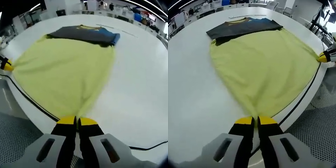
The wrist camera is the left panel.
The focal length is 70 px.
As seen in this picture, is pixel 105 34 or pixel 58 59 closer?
pixel 58 59

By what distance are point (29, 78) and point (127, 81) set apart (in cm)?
25.6

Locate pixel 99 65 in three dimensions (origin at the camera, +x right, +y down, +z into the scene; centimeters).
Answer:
(3.7, -4.5, 17.3)

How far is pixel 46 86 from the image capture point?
0.152m

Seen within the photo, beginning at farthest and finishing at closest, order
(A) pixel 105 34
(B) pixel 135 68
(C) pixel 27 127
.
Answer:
(A) pixel 105 34, (B) pixel 135 68, (C) pixel 27 127

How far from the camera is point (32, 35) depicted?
0.412 m

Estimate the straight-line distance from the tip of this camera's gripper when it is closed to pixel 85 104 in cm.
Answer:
1.9

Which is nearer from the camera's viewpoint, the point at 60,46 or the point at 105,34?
the point at 60,46

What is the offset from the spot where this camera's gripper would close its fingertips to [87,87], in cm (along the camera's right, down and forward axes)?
(0.6, -4.9, 1.8)

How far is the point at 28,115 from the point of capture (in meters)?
0.118

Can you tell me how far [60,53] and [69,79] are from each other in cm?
10.8

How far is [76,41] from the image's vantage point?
0.239m

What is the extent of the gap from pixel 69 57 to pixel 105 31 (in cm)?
25.5

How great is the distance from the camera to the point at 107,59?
0.183m

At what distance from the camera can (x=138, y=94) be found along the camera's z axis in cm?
13.1

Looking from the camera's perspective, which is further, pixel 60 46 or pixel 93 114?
pixel 60 46

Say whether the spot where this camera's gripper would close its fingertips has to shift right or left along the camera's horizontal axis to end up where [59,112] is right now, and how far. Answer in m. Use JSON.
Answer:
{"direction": "left", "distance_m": 0.045}

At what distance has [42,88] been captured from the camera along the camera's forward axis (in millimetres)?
150

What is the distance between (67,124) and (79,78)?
9.8cm

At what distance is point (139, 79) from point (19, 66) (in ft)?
1.302

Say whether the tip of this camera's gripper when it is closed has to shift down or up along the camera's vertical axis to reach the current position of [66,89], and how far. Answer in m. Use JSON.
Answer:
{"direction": "up", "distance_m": 0.044}

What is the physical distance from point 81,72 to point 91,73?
0.023m

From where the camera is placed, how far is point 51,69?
0.176m

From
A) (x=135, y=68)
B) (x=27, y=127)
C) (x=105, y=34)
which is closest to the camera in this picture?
(x=27, y=127)

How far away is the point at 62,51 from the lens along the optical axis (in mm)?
214

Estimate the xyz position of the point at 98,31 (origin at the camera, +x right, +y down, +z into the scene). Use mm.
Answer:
(73, -249, 284)

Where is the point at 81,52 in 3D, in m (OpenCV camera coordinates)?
(-0.005, -0.092, 0.203)
